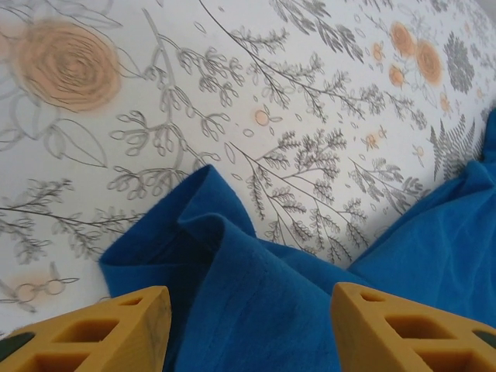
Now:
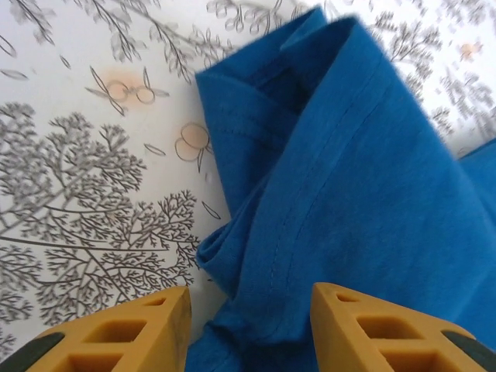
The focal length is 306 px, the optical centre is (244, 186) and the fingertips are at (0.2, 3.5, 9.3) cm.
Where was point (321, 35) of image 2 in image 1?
[203, 221]
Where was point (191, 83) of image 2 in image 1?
[99, 262]
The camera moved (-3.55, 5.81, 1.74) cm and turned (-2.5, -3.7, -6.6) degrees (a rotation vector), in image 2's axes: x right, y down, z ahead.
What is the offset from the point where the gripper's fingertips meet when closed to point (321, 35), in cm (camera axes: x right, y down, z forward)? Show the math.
In image 1: (203, 221)
Lens distortion: small
Without the rotation = (203, 221) rotated by (2.5, 3.7, 6.6) degrees = (220, 204)
Disparity in y = 204 - 35 = 169 px
Pixels from centre = 204 - 186 = 18 px
Depth = (focal length * move down - pixels from centre * move ahead) / disparity = (306 * 5.81 - 18 * 1.74) / 169 = (1777.86 - 31.32) / 169 = 1746.54 / 169 = 10.3 cm
Right of the camera = (x - centre x) * depth / focal length = (321 - 244) * 10.3 / 306 = 2.6 cm
Down from the camera = (y - centre y) * depth / focal length = (35 - 186) * 10.3 / 306 = -5.1 cm
Offset = (right, down, depth) - fingertips = (2.6, -5.1, 10.3) - (0.2, 3.5, 9.3) = (2.4, -8.6, 1.0) cm
Between the fingers? no
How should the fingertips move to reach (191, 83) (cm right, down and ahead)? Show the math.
In image 1: (99, 262)
Lens distortion: small
Without the rotation = (99, 262) rotated by (2.5, 3.7, 6.6) degrees = (117, 231)
Disparity in y = 231 - 83 = 148 px
Pixels from centre = 231 - 186 = 45 px
Depth = (focal length * move down - pixels from centre * move ahead) / disparity = (306 * 5.81 - 45 * 1.74) / 148 = (1777.86 - 78.3) / 148 = 1699.56 / 148 = 11.5 cm
Right of the camera = (x - centre x) * depth / focal length = (191 - 244) * 11.5 / 306 = -2.0 cm
Down from the camera = (y - centre y) * depth / focal length = (83 - 186) * 11.5 / 306 = -3.9 cm
Offset = (right, down, depth) - fingertips = (-2.0, -3.9, 11.5) - (0.2, 3.5, 9.3) = (-2.2, -7.4, 2.2) cm
Between the fingers? no
